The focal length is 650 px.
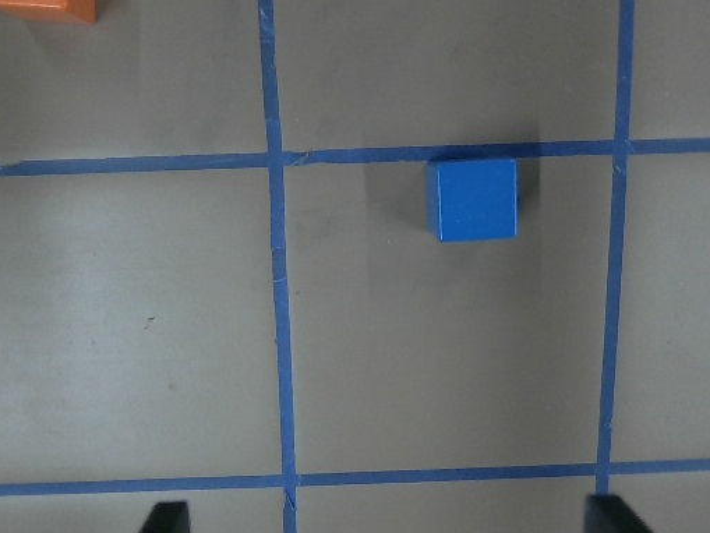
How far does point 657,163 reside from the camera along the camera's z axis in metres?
0.45

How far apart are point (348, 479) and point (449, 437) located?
0.272 ft

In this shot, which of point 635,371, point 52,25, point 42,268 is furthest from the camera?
point 635,371

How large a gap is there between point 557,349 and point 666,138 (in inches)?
6.42

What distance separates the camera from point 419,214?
1.486 feet

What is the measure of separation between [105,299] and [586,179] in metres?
0.35

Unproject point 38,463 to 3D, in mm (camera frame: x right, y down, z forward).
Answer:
(-237, 148, 476)

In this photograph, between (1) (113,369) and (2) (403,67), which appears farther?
(1) (113,369)

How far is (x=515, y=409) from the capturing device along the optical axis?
482 millimetres

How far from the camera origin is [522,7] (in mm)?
432

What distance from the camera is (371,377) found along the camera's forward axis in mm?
473

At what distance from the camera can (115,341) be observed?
1.513 feet

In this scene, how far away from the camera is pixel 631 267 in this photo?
0.47 meters

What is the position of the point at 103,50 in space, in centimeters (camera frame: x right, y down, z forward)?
(-16.6, -14.2, 42.6)

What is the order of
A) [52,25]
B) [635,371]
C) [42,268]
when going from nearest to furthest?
1. [52,25]
2. [42,268]
3. [635,371]

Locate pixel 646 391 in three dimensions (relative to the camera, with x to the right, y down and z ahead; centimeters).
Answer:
(21.5, 9.2, 48.4)

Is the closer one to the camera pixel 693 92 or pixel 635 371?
pixel 693 92

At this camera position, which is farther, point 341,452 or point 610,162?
point 341,452

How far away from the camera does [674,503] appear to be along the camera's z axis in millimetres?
501

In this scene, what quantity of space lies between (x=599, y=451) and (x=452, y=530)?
0.414ft

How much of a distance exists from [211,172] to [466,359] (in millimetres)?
225

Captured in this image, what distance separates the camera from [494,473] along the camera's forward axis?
49.1 cm

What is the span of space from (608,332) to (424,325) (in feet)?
0.44
